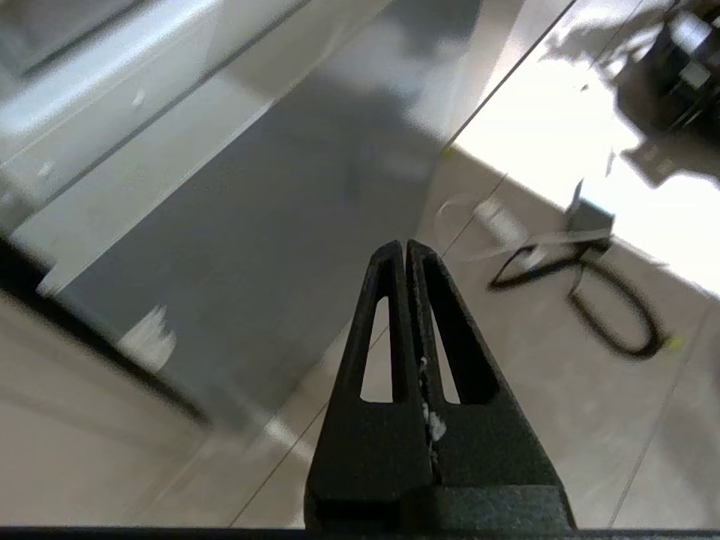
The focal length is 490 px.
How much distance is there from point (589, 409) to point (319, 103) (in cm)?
88.9

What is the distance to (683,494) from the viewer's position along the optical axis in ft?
3.097

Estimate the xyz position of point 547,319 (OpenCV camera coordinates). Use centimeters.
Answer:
(43.0, 11.3, 113.4)

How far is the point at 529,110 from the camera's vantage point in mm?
1480

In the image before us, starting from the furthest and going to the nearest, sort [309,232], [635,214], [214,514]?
[635,214] > [214,514] > [309,232]

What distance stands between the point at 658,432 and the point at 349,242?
2.512 feet

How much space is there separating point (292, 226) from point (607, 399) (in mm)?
824

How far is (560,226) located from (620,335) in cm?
31.1

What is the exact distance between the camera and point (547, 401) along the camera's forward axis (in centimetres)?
103.9

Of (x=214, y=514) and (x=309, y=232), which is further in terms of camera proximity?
(x=214, y=514)

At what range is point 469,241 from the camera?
4.055 feet

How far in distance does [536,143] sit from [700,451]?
2.826 feet

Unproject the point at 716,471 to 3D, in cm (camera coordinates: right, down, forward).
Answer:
(70.5, 39.8, 96.5)

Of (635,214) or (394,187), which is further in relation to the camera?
(635,214)

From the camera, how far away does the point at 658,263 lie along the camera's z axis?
1.209 metres

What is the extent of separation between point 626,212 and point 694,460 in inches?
24.22

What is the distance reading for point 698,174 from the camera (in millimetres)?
1350

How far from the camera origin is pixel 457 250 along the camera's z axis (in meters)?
1.224

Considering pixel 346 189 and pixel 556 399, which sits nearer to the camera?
pixel 346 189

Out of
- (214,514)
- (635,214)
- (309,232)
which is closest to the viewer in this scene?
(309,232)

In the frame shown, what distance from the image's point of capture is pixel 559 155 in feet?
4.550

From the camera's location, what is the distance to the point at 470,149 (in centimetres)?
139.8

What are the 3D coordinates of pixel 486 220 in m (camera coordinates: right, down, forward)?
(0.324, -0.126, 1.272)
